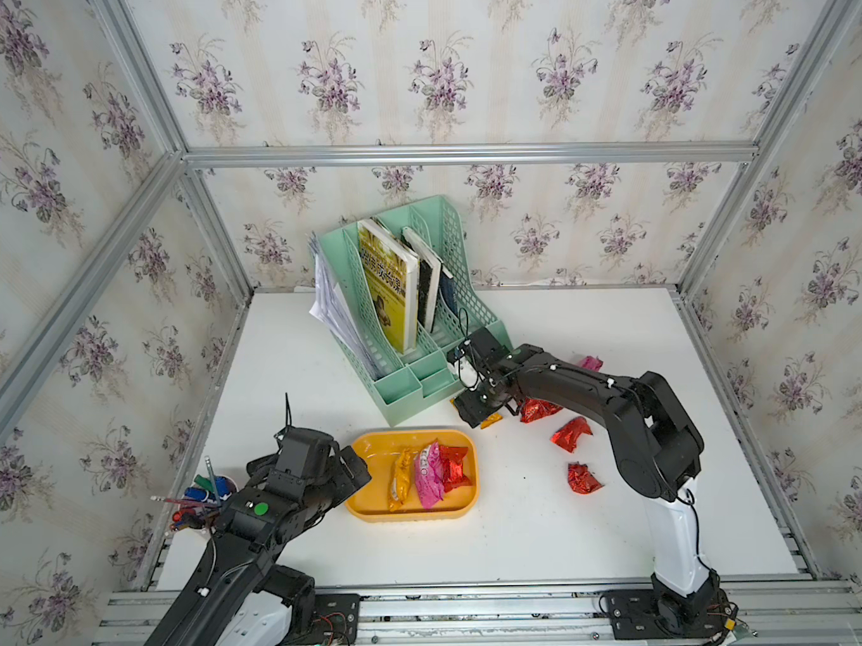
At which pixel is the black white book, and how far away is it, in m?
(429, 264), 0.982 m
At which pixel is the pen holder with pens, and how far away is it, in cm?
(208, 491), 78.2 cm
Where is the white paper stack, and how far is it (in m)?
(327, 306), 0.796 m
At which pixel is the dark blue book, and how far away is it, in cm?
(449, 294), 105.8 cm
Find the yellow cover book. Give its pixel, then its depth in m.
(392, 270), 0.946 m
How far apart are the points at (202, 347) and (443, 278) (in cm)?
58.6
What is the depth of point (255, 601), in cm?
61.6
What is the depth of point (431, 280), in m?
1.001
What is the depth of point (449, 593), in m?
0.776
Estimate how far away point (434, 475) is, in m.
0.862
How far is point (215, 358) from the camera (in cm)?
112.6
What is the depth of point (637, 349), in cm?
111.5
